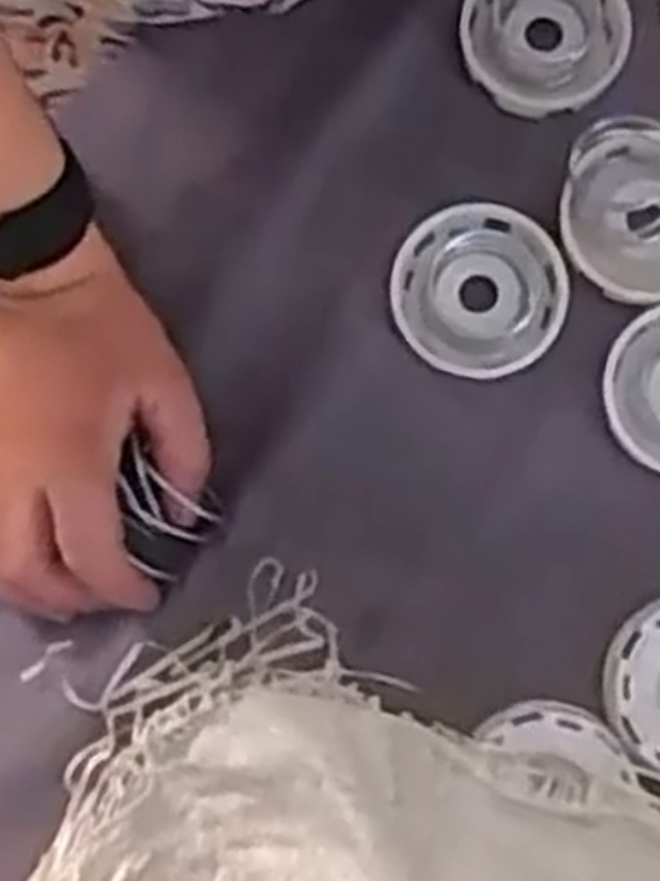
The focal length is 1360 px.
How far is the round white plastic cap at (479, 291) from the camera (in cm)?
49.0
